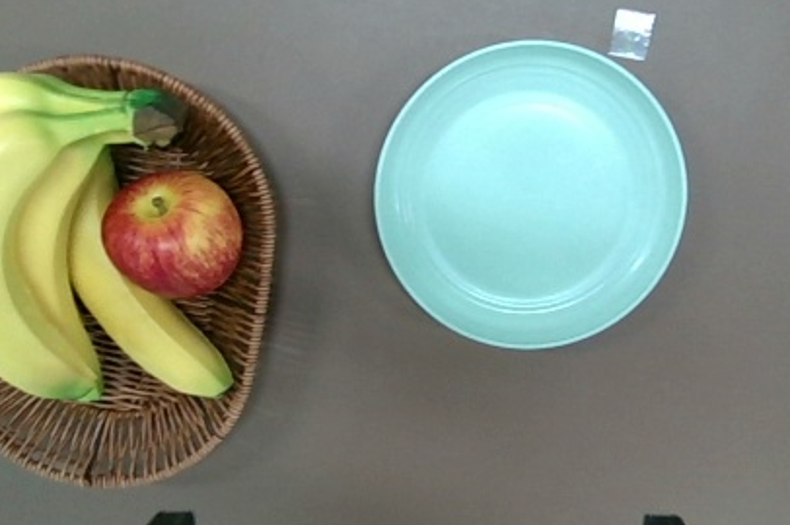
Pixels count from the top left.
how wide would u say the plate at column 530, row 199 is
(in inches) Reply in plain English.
The width of the plate at column 530, row 199 is 7.8 inches.
